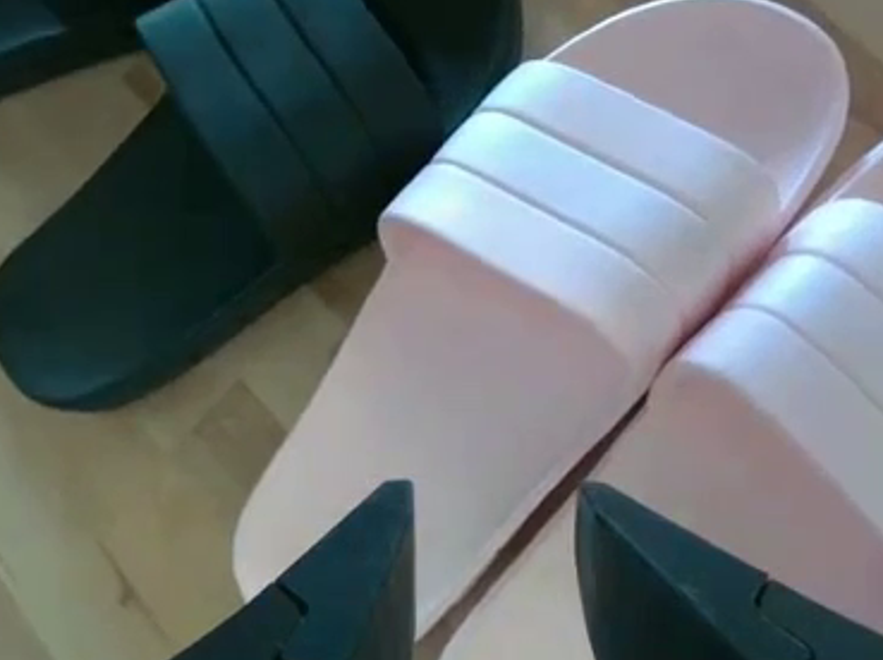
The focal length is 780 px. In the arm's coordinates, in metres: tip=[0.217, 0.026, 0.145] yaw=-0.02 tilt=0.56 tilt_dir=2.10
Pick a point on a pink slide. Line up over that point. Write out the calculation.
Pink slide: pixel (620, 180)
Where the gripper would land: (617, 491)
Gap right in the image ~ 0.007 m
Gap up in the image ~ 0.087 m
Image right, in the arm's axes = (cos(yaw), sin(yaw)) = (cos(-0.02), sin(-0.02)) = (1.000, -0.020)
Image up, in the arm's axes = (-sin(yaw), cos(yaw)) = (0.020, 1.000)
Move = gap right * image right + gap up * image up = 0.007 * (1.000, -0.020) + 0.087 * (0.020, 1.000) = (0.009, 0.087) m
Target = tip + move = (0.217, 0.026) + (0.009, 0.087) = (0.226, 0.113) m
Distance to move = sqrt(0.009**2 + 0.087**2) = 0.087 m
Already lined up (within 0.02 m)? 0.087 >= 0.02, so no
